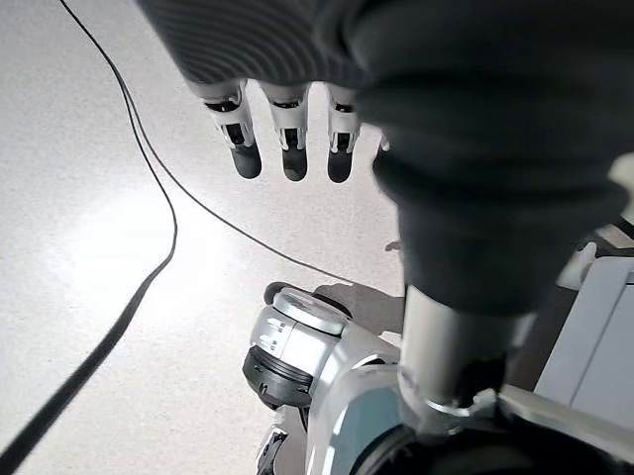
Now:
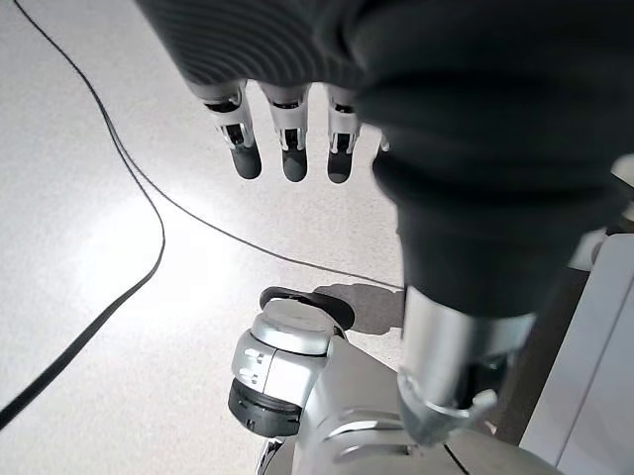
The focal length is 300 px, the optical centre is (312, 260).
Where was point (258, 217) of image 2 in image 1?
[269, 216]
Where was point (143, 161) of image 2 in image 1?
[163, 153]
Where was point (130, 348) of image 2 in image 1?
[132, 334]
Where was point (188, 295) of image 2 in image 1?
[195, 286]
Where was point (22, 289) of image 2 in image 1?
[29, 267]
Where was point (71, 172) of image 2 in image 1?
[92, 157]
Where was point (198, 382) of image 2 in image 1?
[197, 373]
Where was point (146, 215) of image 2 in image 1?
[161, 204]
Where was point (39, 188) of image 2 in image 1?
[57, 169]
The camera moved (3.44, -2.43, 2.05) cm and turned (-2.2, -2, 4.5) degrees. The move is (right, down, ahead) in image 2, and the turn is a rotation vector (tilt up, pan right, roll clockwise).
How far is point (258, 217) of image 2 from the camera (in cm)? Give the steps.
Same point in image 1: (269, 216)
Lens distortion: small
With the camera's turn undone = (269, 216) rotated by (2.2, 2, -4.5) degrees = (276, 208)
Shift in x = 276 - 258 = 18 px
Pixels from centre = 276 - 312 = -36 px
Depth = (focal length * move right - pixels from centre * move ahead) / shift = (300 * 3.44 - (-36) * 2.05) / 18 = (1032 - (-73.8)) / 18 = 1105.8 / 18 = 61.4 cm
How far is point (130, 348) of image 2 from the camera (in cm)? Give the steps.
Same point in image 1: (132, 334)
Lens distortion: small
With the camera's turn undone = (132, 334) rotated by (2.2, 2, -4.5) degrees = (153, 334)
Shift in x = 153 - 130 = 23 px
Pixels from centre = 153 - 312 = -159 px
Depth = (focal length * move right - pixels from centre * move ahead) / shift = (300 * 3.44 - (-159) * 2.05) / 23 = (1032 - (-325.95)) / 23 = 1357.95 / 23 = 59.0 cm
